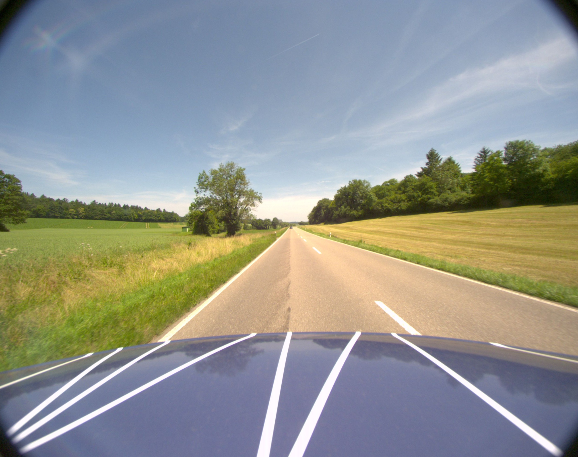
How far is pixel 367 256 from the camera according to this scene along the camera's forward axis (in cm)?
1193

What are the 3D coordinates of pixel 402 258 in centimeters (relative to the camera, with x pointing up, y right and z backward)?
(-139, 558, -1004)

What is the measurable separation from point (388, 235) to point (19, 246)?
43949 millimetres

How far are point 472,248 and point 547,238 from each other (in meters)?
10.2

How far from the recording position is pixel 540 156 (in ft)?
164

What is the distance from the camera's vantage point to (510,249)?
18.2m

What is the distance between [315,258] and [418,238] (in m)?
27.0

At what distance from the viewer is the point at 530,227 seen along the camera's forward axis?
1148 inches

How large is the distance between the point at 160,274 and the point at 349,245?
48.6ft

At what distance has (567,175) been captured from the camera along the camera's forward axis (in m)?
44.3

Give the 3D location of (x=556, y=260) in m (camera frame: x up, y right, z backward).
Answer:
(-1.93, 17.13, -13.05)

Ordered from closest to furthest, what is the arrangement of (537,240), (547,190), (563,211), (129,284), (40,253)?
1. (129,284)
2. (40,253)
3. (537,240)
4. (563,211)
5. (547,190)

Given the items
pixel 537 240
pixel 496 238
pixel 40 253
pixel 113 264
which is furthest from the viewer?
pixel 496 238

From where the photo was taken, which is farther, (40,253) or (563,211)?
(563,211)

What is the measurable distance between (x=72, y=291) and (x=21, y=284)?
144 cm

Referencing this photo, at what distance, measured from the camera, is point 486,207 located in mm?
59041

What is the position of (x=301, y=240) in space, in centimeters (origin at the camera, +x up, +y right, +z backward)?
(-124, 143, -2531)

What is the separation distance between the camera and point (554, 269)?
10.7 metres

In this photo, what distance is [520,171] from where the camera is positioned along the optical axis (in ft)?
172

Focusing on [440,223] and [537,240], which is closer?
[537,240]

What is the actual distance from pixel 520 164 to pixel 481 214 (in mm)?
19171

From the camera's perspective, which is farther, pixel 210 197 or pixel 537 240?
pixel 210 197

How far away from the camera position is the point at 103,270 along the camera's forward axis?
9653 millimetres
